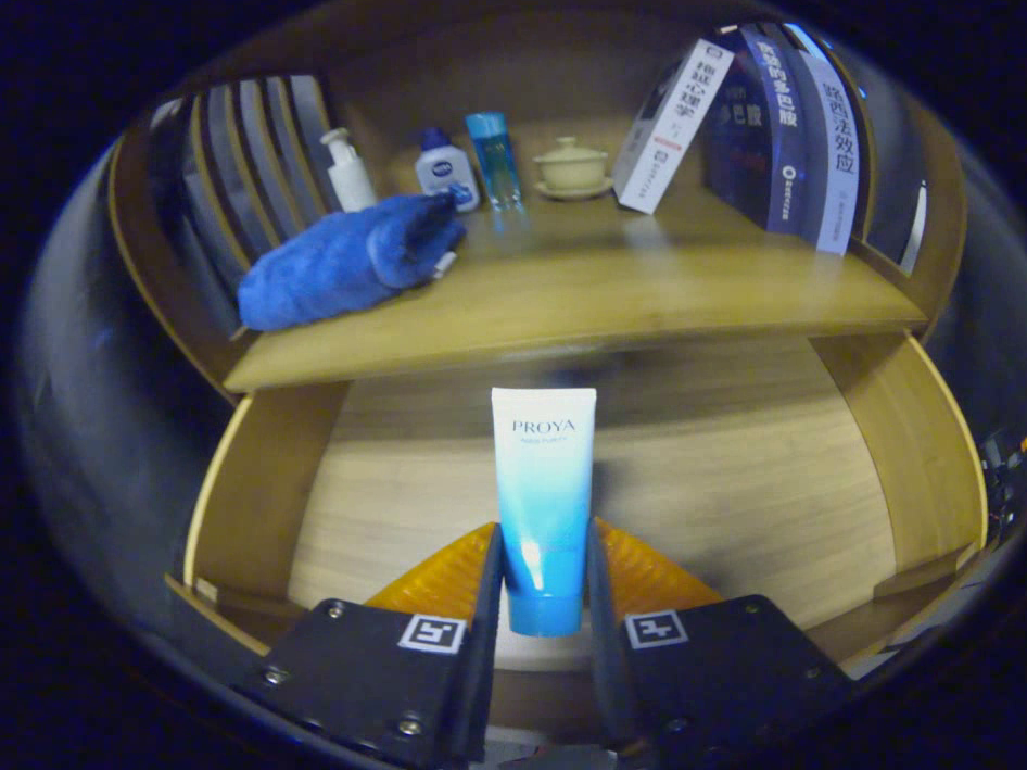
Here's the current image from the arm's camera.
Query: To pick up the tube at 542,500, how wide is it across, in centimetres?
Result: 3.3 cm
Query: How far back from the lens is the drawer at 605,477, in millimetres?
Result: 241 mm
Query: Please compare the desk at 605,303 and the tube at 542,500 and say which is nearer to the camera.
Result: the tube
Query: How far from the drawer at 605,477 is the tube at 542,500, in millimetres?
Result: 129 mm
